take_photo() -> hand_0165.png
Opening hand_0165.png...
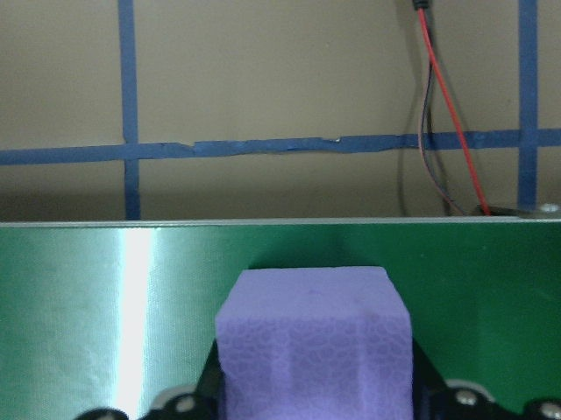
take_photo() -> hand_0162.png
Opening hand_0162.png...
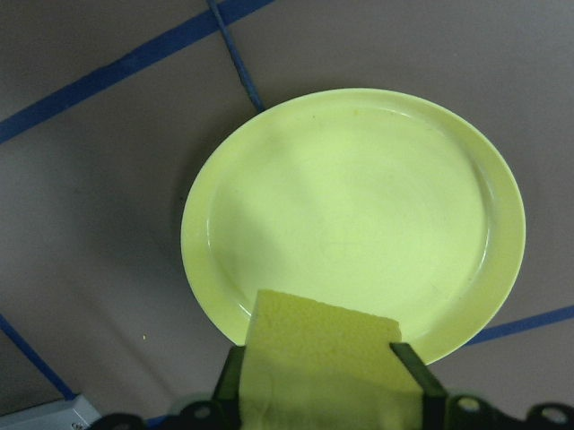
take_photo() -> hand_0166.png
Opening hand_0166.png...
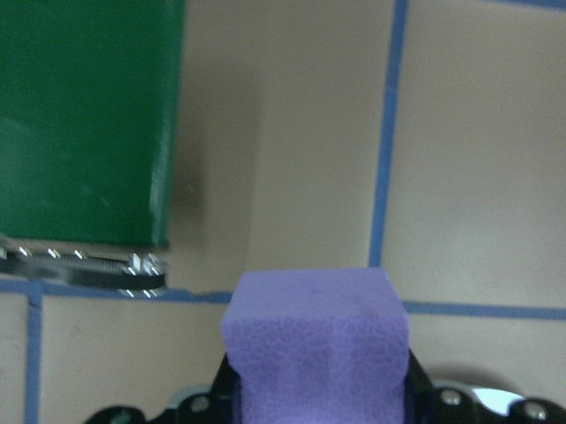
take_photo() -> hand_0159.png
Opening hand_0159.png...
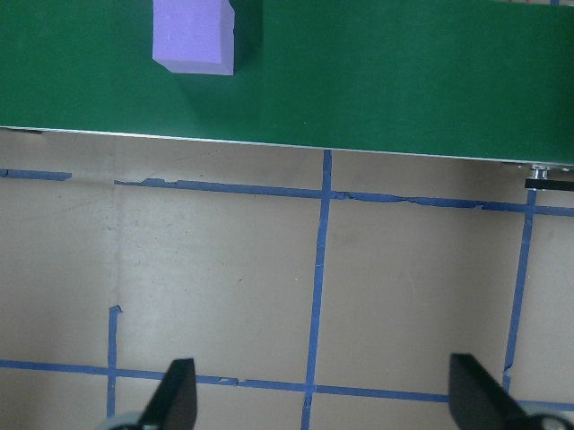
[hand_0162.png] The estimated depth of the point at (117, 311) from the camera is 31.8 centimeters.
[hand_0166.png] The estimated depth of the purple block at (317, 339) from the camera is 12.3 centimeters.
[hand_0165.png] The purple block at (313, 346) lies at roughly 12.7 centimeters from the camera.
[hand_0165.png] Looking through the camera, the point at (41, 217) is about 27.1 centimeters away.
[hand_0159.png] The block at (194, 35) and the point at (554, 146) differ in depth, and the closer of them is the block at (194, 35).
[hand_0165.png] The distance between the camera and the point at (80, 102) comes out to 26.3 centimeters.
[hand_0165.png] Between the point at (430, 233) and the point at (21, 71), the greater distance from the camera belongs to the point at (21, 71).
